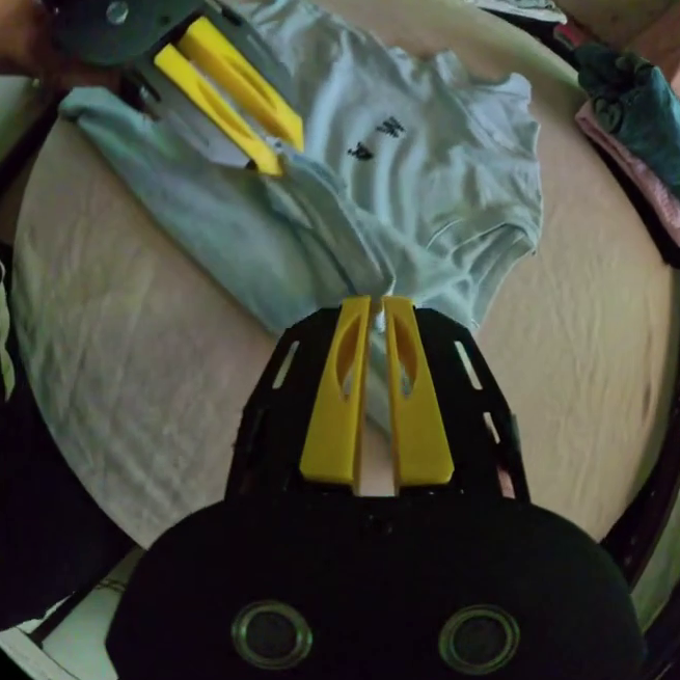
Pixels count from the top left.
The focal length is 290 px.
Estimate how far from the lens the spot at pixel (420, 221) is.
204mm

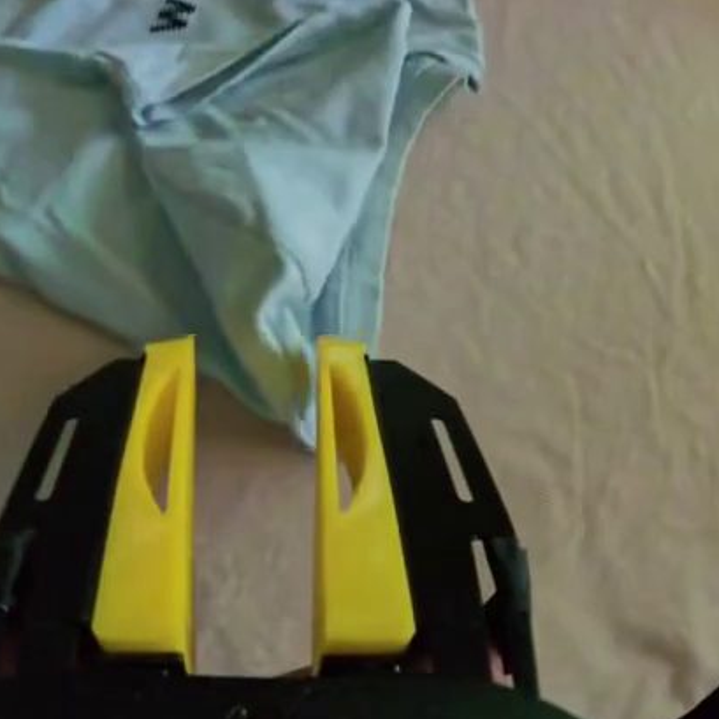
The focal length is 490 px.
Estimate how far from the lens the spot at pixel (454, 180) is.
219mm

